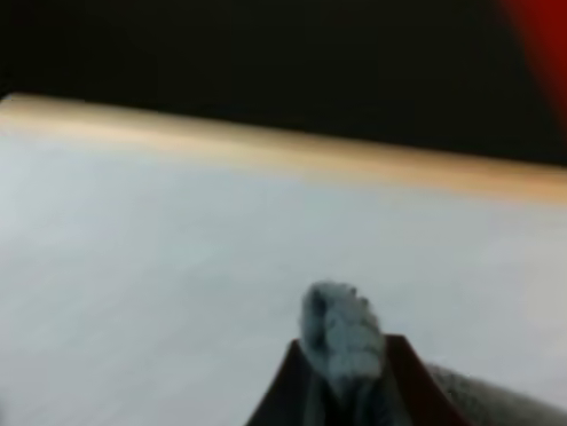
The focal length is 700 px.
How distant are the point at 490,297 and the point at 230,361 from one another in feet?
0.644

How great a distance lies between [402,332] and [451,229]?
10.3cm

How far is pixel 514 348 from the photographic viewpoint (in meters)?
0.472

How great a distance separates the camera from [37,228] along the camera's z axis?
2.137 feet

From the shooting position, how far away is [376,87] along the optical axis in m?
0.744

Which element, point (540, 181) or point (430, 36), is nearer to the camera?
point (540, 181)

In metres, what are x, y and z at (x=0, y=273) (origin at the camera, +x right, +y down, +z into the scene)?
(-0.247, 0.053, 0.623)

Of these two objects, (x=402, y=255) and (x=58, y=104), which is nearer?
(x=402, y=255)

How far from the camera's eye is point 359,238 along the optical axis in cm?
56.5

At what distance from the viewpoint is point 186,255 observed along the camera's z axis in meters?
0.591

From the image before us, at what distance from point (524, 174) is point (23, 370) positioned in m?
0.431

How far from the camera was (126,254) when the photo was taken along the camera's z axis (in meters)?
0.607

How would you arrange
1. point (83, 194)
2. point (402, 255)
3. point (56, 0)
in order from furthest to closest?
point (56, 0) → point (83, 194) → point (402, 255)

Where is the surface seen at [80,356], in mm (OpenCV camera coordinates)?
(-156, 111, 546)

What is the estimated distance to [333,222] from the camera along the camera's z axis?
0.583m

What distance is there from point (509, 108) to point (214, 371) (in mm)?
461

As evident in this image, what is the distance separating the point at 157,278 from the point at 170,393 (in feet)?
0.358

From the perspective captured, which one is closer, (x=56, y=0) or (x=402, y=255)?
(x=402, y=255)

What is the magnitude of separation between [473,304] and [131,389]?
0.849 ft

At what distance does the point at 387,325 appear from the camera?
505 mm

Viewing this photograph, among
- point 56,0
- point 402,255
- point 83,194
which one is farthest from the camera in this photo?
point 56,0

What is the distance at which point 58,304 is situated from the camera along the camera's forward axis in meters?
0.585

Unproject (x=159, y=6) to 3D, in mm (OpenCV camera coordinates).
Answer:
(-140, -236, 817)
